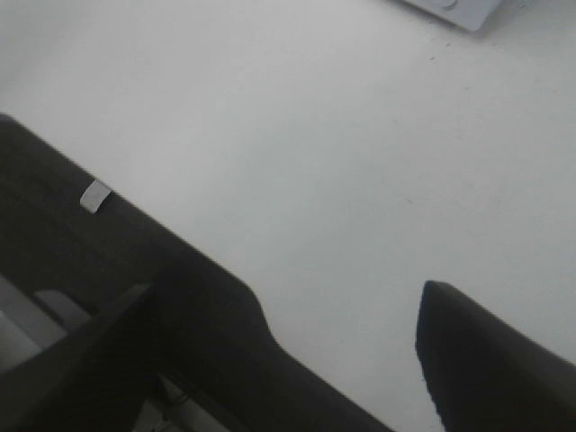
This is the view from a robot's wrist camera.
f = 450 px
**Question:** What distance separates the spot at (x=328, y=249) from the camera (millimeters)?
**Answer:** About 384 millimeters

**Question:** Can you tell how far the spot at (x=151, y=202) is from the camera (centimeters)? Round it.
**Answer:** About 41 centimeters

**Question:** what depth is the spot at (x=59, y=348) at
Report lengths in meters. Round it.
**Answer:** About 0.08 meters

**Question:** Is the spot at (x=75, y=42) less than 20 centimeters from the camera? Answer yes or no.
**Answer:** No

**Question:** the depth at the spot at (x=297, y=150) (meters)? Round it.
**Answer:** About 0.42 meters

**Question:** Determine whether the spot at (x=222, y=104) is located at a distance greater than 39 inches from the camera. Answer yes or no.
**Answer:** No

